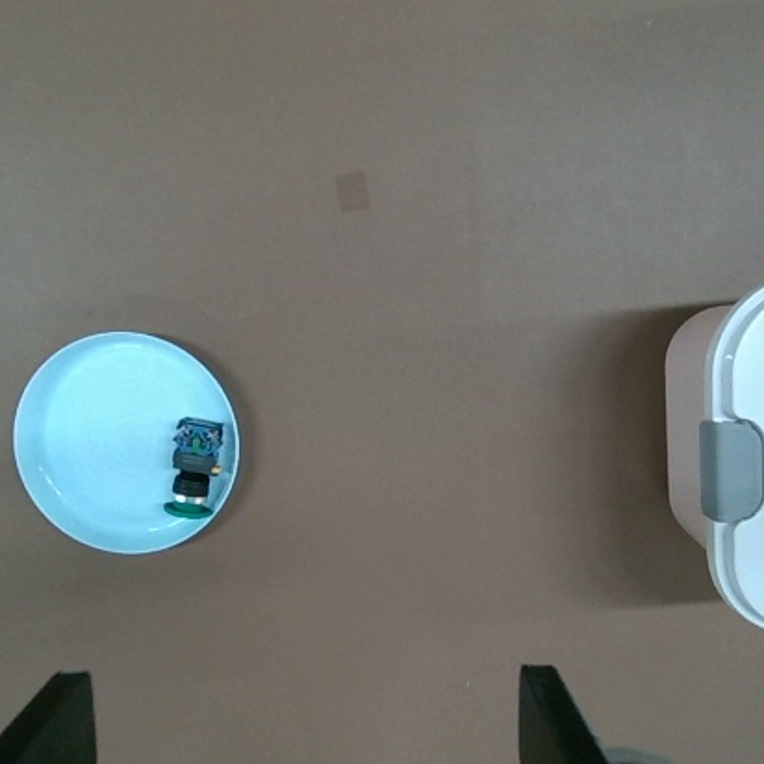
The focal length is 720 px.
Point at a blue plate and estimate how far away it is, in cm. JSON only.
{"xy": [91, 447], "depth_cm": 60.2}
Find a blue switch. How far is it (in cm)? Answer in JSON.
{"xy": [197, 462], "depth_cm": 57.6}
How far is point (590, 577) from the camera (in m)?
0.62
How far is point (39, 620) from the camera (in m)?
0.63
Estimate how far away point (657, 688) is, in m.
0.64
